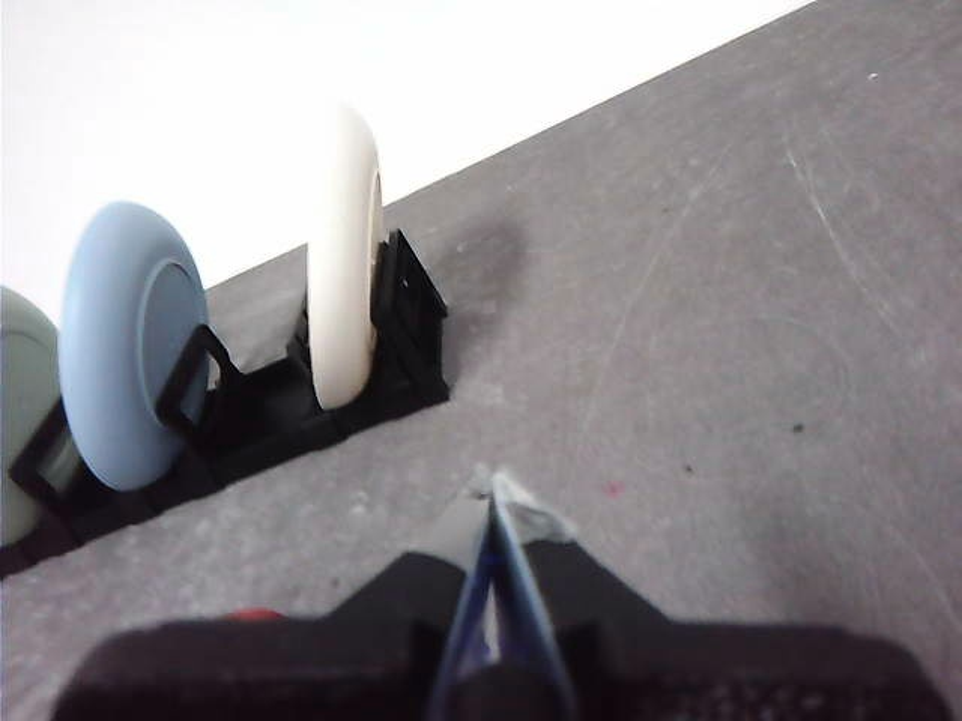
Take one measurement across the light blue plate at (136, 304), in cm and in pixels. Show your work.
Real span ≈ 18.0 cm
Edges: (102, 480), (153, 213)
Span in pixels = √((153 − 102)² + (480 − 213)²) = 272 px
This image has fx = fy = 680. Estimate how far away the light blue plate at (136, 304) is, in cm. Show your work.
Distance = focal length × real span ÷ span in pixels = 680 × 18.0 ÷ 272 = 45.0 cm
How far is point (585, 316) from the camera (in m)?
0.453
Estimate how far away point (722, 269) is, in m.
0.425
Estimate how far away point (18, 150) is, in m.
0.744
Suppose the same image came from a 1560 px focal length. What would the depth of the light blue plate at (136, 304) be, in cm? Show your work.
Distance = focal length × real span ÷ span in pixels = 1560 × 18.0 ÷ 272 = 103.2 cm
